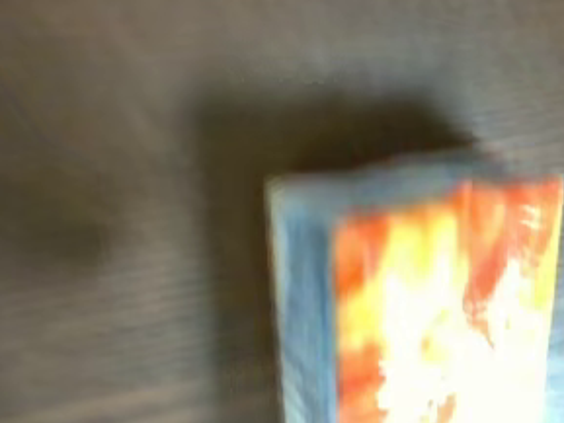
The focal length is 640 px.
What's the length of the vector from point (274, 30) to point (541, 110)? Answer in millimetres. 64 millimetres
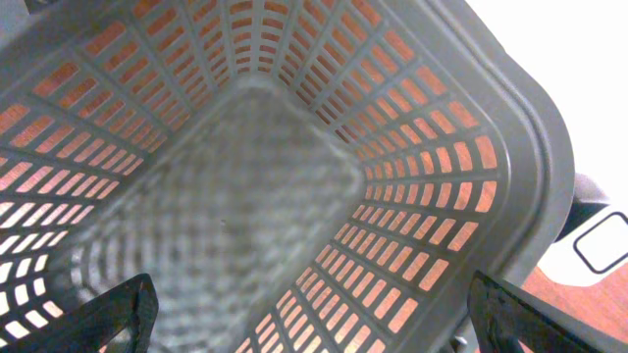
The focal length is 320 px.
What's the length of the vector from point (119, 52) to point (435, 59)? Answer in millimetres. 211 millimetres
